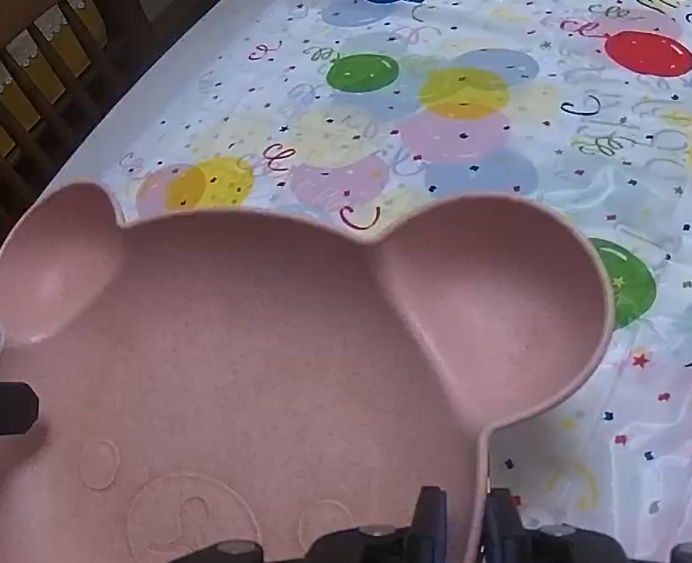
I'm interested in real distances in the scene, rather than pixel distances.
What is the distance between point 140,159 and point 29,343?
17.9 cm

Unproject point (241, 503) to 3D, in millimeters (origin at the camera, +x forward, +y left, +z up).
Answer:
(184, 33, -65)

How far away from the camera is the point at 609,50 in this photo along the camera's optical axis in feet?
1.037

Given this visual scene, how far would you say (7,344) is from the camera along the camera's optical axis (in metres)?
0.216

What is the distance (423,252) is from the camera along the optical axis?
0.180 m

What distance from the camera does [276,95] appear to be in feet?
1.197

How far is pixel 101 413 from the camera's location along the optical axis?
8.26 inches

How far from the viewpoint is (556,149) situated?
0.918 ft

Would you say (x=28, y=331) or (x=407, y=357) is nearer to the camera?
(x=407, y=357)

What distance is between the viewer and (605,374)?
21.0cm

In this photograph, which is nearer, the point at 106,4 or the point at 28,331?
the point at 28,331

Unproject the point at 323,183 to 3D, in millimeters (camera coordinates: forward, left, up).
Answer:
(309, 12, 47)

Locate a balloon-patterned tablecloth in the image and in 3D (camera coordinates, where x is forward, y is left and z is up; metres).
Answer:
[563, 124], at (0.289, -0.100, 0.076)

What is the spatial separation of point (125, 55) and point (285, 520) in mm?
882

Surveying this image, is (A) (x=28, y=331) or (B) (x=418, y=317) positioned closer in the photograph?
(B) (x=418, y=317)

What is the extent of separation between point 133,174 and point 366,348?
0.238 m

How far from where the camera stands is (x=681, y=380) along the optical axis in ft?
0.654

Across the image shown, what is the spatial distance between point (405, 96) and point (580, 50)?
9.9 centimetres
